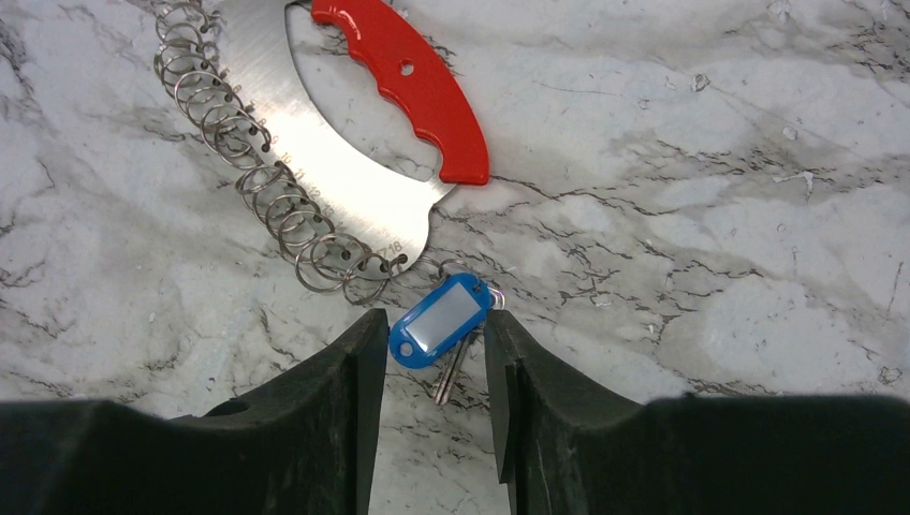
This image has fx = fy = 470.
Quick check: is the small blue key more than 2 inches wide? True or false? False
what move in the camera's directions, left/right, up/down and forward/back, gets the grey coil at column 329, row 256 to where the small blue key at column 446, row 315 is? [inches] right 2.0, down 0.9 and back 0.5
